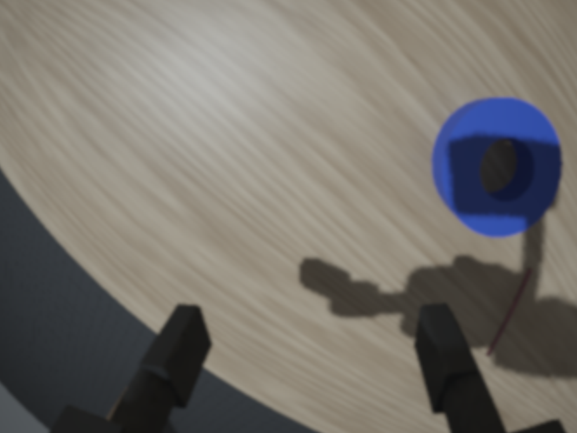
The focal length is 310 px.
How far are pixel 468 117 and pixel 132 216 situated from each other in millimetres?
198

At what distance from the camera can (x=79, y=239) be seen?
0.664 ft

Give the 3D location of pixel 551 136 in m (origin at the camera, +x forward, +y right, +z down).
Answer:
(0.107, 0.125, -0.041)

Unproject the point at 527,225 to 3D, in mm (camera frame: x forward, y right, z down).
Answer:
(124, 121, 3)

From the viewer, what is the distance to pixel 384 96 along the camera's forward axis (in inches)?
5.37

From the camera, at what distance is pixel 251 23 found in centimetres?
13.6

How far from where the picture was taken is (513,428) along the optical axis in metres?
0.201

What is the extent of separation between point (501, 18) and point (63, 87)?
0.272m

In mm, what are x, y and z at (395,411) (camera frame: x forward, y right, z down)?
(207, 83, 160)

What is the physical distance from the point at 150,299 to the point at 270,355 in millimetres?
96

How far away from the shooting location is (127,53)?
5.93 inches

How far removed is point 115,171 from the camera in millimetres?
177

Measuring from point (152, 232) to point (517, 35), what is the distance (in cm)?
24.1

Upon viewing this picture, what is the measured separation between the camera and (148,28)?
0.144 m

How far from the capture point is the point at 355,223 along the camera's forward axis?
16.0cm

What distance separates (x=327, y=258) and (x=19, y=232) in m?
1.697

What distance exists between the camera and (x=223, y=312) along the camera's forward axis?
196 millimetres
